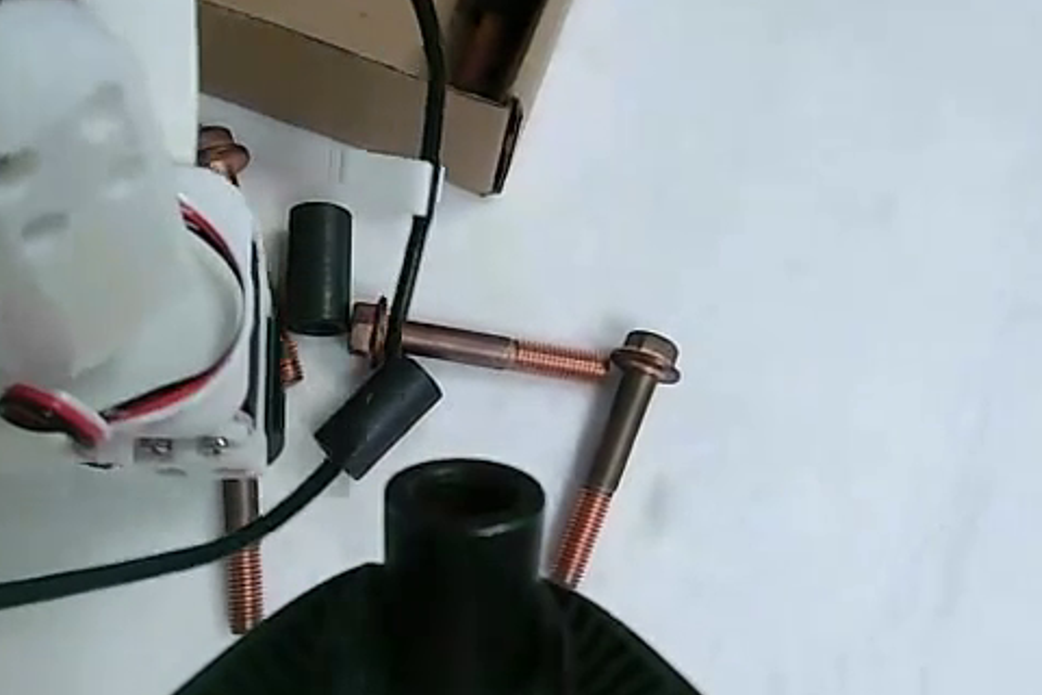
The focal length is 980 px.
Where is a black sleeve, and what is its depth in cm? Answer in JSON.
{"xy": [465, 524], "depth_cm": 11.5}
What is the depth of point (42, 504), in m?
0.264
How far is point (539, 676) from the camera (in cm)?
12.6
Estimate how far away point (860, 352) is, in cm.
28.4
